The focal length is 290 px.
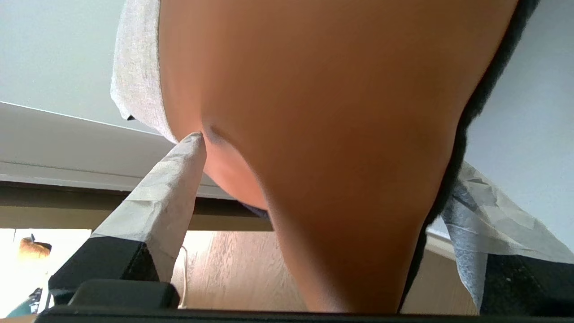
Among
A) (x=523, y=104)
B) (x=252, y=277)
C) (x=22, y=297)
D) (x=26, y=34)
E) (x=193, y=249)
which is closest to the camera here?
(x=26, y=34)

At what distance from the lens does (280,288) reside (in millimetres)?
1035

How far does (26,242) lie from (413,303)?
4.039m

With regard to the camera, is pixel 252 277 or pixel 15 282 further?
pixel 15 282

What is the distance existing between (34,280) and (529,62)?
432.8 cm

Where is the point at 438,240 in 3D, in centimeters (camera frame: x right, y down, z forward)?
(31.1, 16.4, 59.6)

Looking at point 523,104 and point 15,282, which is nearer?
point 523,104

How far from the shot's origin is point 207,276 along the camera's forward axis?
147.2cm

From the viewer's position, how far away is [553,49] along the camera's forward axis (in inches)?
18.66

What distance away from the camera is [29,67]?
39.9cm

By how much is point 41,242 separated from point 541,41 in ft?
14.200

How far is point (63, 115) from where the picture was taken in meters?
0.445

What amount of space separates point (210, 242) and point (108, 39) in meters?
1.219

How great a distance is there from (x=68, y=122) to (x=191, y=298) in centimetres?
140.6

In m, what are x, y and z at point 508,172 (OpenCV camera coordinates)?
(0.378, 0.019, 0.494)

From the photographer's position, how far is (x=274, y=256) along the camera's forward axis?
3.525 ft

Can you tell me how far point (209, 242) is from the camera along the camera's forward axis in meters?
1.504

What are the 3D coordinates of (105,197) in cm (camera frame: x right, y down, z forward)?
(-40.5, 8.0, 64.7)

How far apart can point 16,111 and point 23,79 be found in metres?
0.050

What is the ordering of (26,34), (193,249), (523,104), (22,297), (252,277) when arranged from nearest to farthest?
(26,34) → (523,104) → (252,277) → (193,249) → (22,297)

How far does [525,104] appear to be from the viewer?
19.29 inches

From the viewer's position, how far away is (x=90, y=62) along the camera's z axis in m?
0.437

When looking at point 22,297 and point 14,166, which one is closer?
point 14,166
